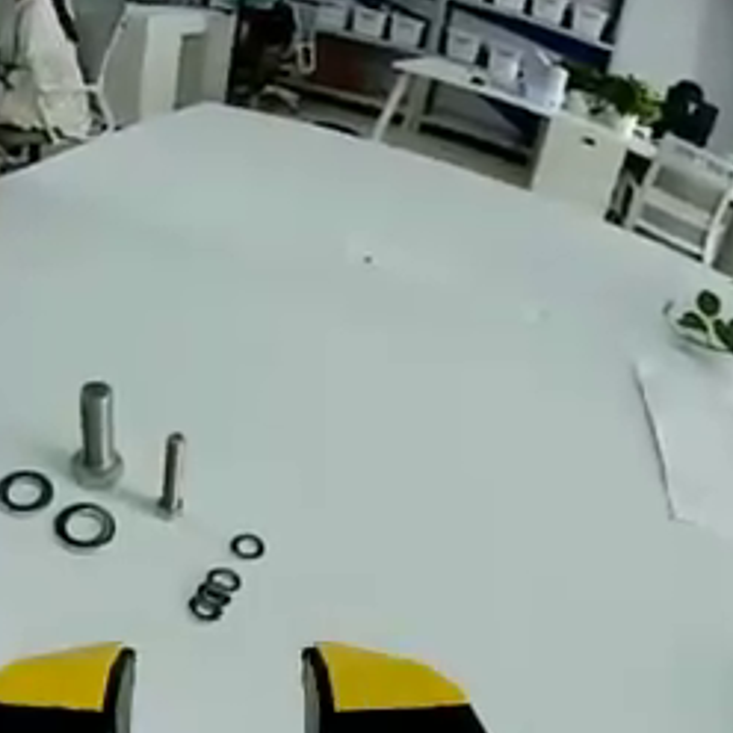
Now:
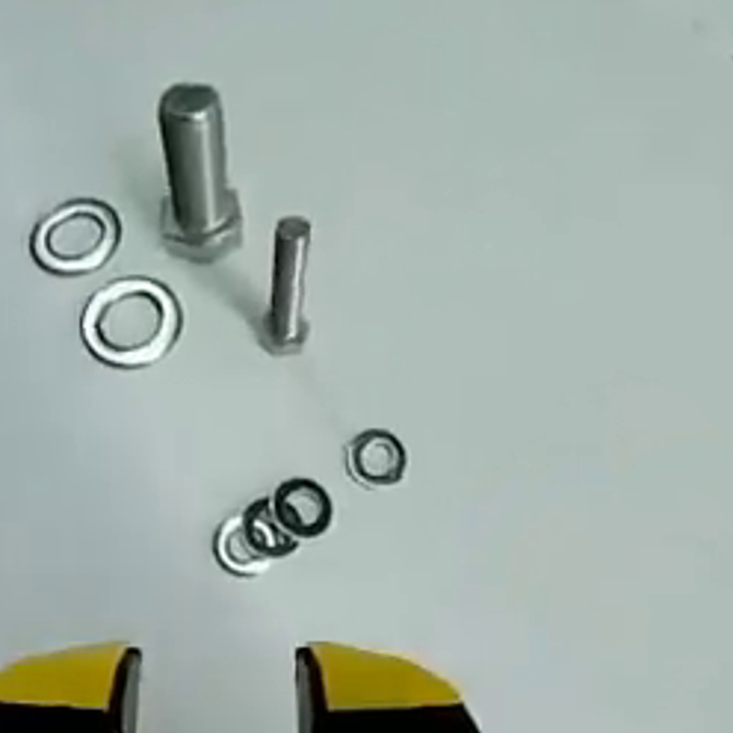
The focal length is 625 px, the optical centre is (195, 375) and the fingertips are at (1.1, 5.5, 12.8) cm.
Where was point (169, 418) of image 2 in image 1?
[125, 568]
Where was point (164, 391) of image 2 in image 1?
[116, 556]
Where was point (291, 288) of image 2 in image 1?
[175, 477]
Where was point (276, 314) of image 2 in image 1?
[167, 496]
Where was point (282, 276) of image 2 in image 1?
[171, 470]
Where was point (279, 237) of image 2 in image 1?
[169, 446]
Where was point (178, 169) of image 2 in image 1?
[90, 435]
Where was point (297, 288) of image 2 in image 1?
[178, 476]
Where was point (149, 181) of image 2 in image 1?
[54, 450]
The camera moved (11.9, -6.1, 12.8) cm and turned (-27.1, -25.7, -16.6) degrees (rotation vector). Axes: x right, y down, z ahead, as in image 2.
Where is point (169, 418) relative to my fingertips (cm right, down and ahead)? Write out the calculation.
Same point in image 1: (125, 568)
Lens distortion: small
Without the rotation = (125, 568) rotated by (27.1, 25.7, 16.6) degrees = (404, 280)
Shift in x = 404 − 169 = 235 px
Pixels from centre = 404 − 195 = 209 px
Depth = (focal length × move right − pixels from centre × move ahead) / shift = (625 × 11.9 − 209 × 12.8) / 235 = (7437.5 − 2675.2) / 235 = 4762.3 / 235 = 20.3 cm
Right of the camera = (x − centre x) × depth / focal length = (169 − 195) × 20.3 / 625 = -0.8 cm
Down from the camera = (y − centre y) × depth / focal length = (418 − 375) × 20.3 / 625 = 1.4 cm
From the fingertips = (right, down, depth) − fingertips = (-0.8, 1.4, 20.3) − (1.1, 5.5, 12.8) = (-1.9, -4.1, 7.5) cm
Between the fingers? no
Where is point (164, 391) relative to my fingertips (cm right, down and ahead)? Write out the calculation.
Same point in image 1: (116, 556)
Lens distortion: small
Without the rotation = (116, 556) rotated by (27.1, 25.7, 16.6) degrees = (399, 266)
Shift in x = 399 − 164 = 235 px
Pixels from centre = 399 − 195 = 204 px
Depth = (focal length × move right − pixels from centre × move ahead) / shift = (625 × 11.9 − 204 × 12.8) / 235 = (7437.5 − 2611.2) / 235 = 4826.3 / 235 = 20.5 cm
Right of the camera = (x − centre x) × depth / focal length = (164 − 195) × 20.5 / 625 = -1.0 cm
Down from the camera = (y − centre y) × depth / focal length = (391 − 375) × 20.5 / 625 = 0.5 cm
From the fingertips = (right, down, depth) − fingertips = (-1.0, 0.5, 20.5) − (1.1, 5.5, 12.8) = (-2.1, -5.0, 7.7) cm
Between the fingers? no
